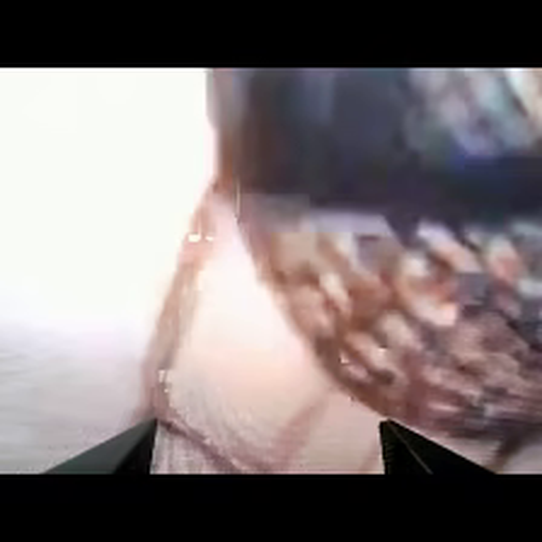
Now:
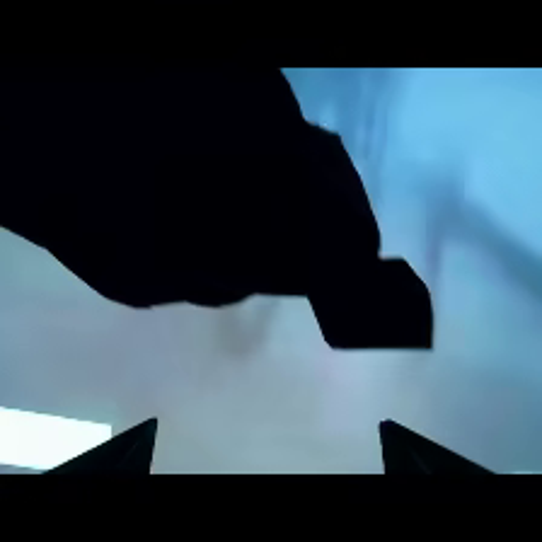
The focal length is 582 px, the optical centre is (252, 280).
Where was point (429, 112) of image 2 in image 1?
out of view
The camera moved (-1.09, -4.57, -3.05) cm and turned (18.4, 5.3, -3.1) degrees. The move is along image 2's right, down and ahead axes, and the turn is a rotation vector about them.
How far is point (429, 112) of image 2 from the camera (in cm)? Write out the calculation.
Match in image 1: out of view, so can't triangulate
Depth ≈ 28.0 cm
